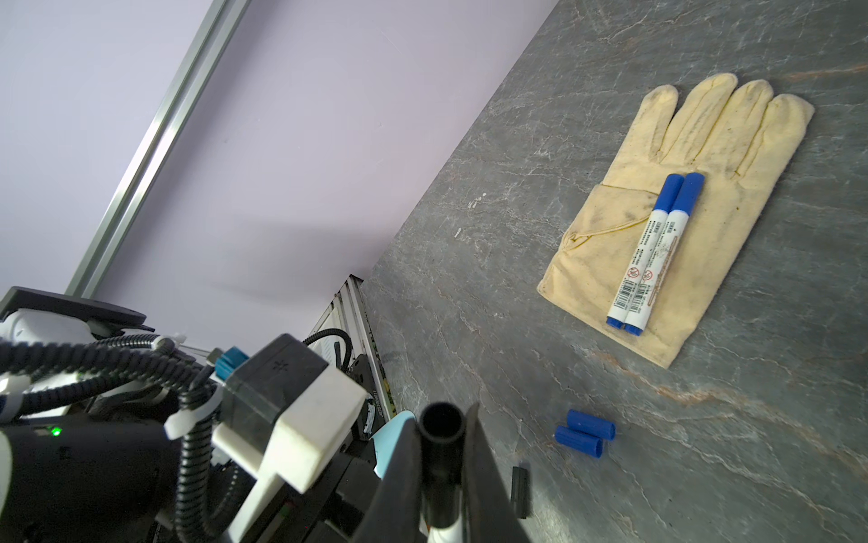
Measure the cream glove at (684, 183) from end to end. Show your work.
Real span: about 23.0 cm
Endpoints: (601, 331), (739, 88)
Apparent span = sqrt((739 - 601)^2 + (331 - 88)^2) = 279 px
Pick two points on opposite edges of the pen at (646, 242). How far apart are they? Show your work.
Real span: about 13.7 cm
Endpoints: (612, 326), (676, 173)
Apparent span = sqrt((676 - 612)^2 + (326 - 173)^2) = 166 px
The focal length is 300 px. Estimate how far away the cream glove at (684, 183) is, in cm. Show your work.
Distance = focal length * real span / apparent span = 300 * 23.0 / 279 = 24.7 cm
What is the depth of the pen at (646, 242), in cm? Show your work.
Distance = focal length * real span / apparent span = 300 * 13.7 / 166 = 24.8 cm
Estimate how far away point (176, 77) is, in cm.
41.7
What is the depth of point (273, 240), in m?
0.599
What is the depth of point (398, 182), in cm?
63.1
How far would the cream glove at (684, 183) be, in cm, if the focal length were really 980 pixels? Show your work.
Distance = focal length * real span / apparent span = 980 * 23.0 / 279 = 80.8 cm
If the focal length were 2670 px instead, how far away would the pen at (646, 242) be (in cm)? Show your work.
Distance = focal length * real span / apparent span = 2670 * 13.7 / 166 = 220.4 cm
